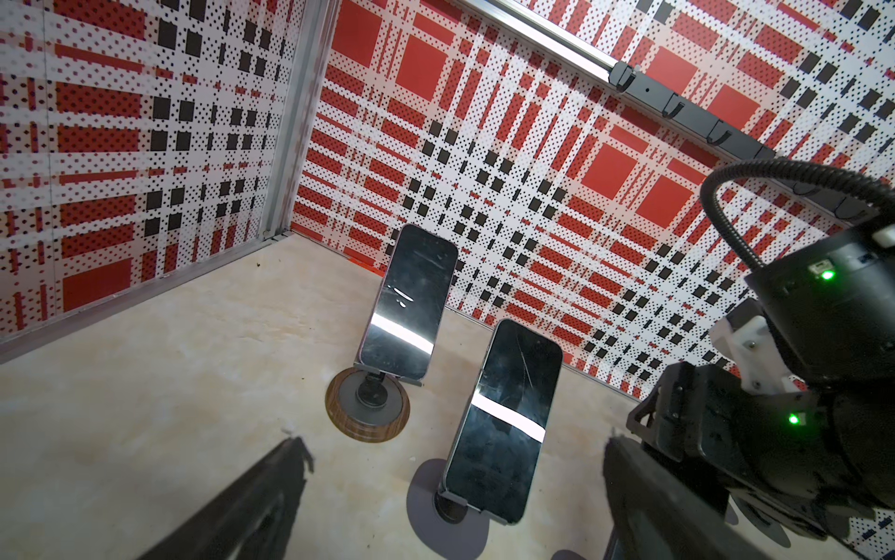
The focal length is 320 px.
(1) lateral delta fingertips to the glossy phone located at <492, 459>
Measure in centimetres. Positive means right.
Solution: 3.4
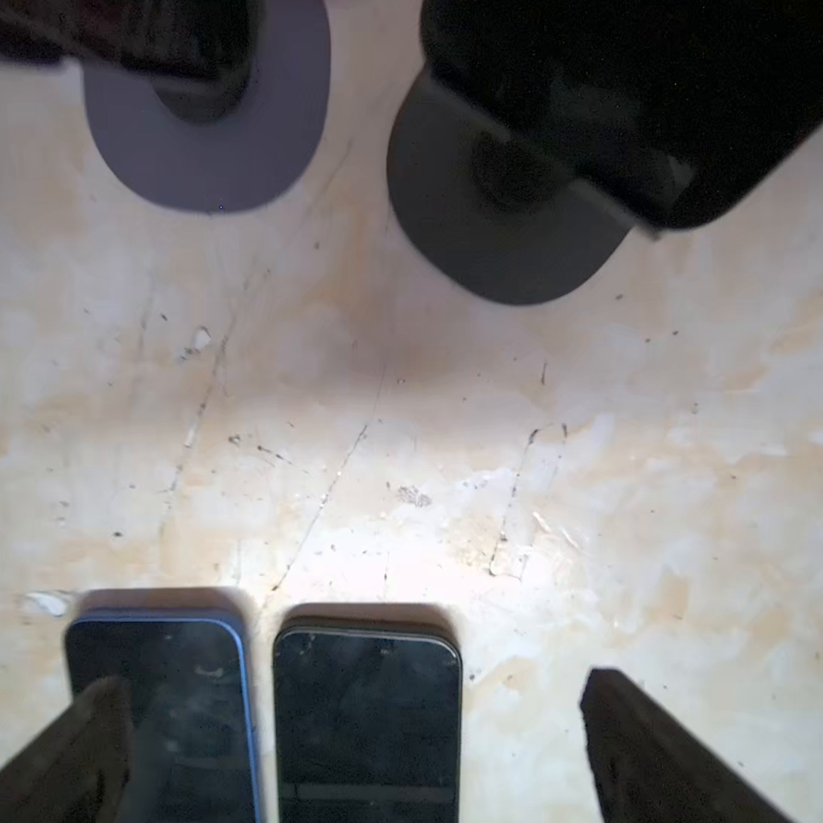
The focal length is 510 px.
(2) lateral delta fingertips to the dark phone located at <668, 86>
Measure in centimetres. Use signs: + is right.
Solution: 5.6
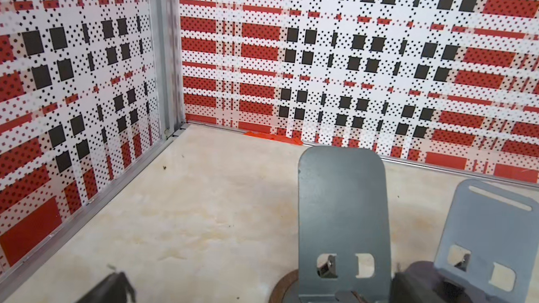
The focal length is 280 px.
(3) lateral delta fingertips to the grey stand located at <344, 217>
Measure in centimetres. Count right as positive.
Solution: 6.4
